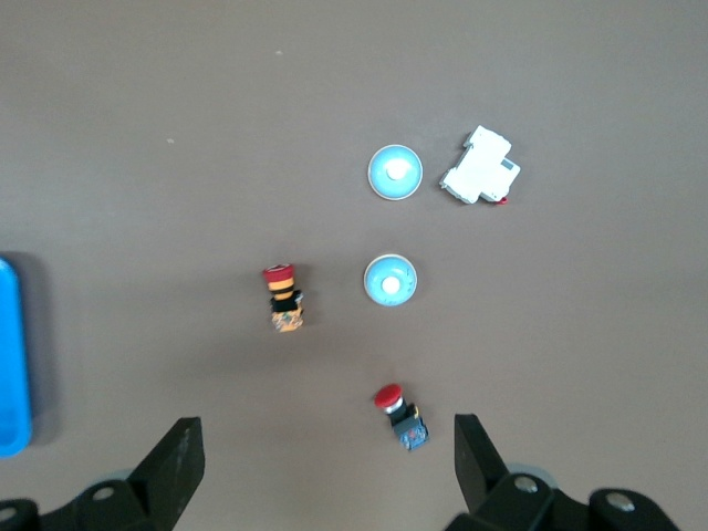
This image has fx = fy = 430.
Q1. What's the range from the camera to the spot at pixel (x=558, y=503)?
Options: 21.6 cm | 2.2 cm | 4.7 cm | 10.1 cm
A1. 10.1 cm

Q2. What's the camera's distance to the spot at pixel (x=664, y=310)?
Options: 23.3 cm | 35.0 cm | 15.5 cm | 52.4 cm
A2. 52.4 cm

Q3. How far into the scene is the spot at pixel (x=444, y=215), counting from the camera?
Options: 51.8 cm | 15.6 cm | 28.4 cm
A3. 51.8 cm

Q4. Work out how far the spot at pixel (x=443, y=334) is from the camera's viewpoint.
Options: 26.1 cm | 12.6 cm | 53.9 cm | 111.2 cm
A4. 53.9 cm

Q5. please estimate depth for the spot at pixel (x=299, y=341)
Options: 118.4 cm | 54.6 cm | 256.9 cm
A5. 54.6 cm

